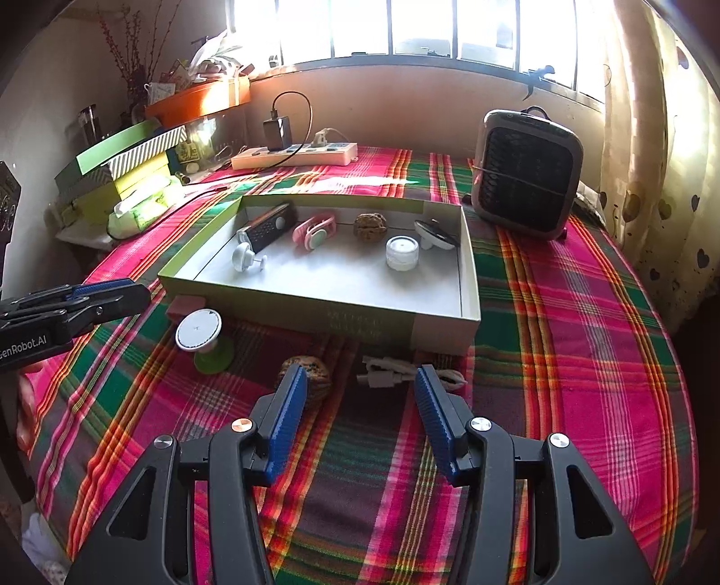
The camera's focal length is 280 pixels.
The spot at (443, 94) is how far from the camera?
The depth is 0.445 metres.
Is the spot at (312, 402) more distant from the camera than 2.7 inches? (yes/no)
Yes.
